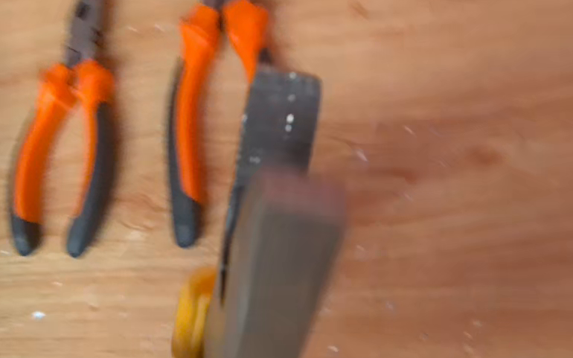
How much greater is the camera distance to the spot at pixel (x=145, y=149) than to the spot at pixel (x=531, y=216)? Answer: Roughly 0.03 m.
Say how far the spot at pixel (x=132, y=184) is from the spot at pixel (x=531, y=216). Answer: Roughly 0.17 m.
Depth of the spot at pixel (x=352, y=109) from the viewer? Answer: Roughly 0.23 m.
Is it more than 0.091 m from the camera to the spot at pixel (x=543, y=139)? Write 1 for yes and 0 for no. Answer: 1
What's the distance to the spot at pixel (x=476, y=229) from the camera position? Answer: Roughly 0.21 m.
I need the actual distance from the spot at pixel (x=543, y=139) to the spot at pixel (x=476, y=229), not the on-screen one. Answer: Roughly 0.04 m.
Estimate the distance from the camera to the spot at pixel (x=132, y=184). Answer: Roughly 0.24 m.
